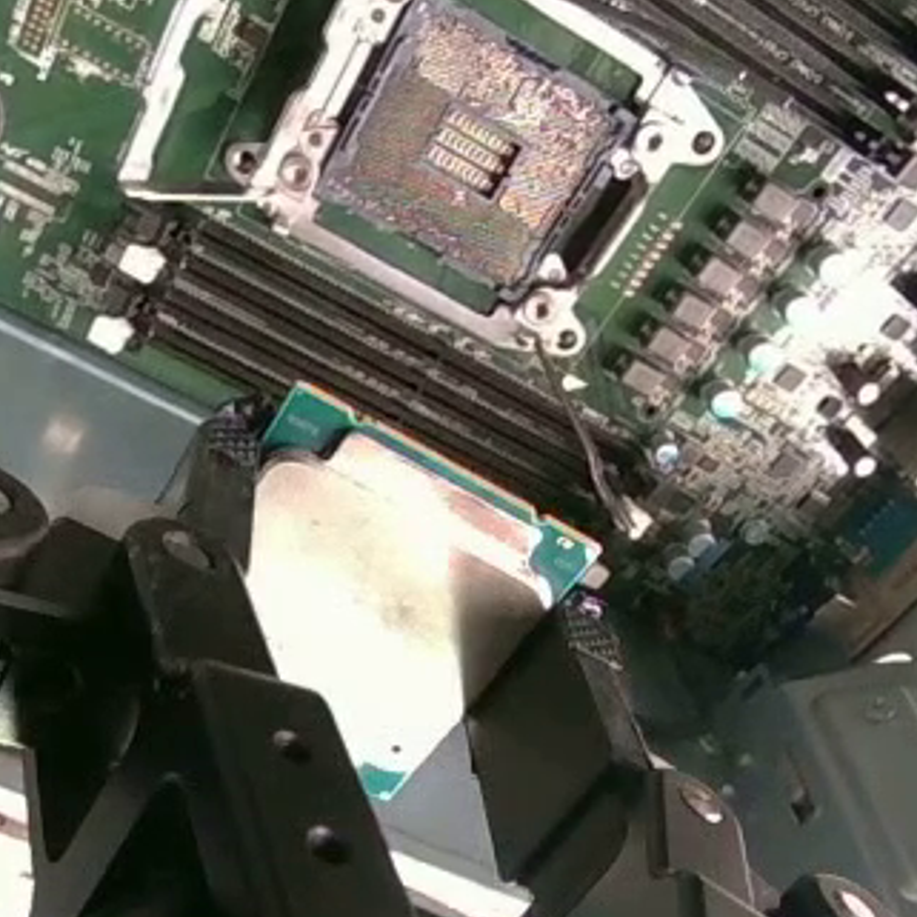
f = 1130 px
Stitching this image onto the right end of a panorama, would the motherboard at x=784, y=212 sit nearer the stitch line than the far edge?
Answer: no
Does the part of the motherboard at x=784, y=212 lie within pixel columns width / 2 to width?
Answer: yes
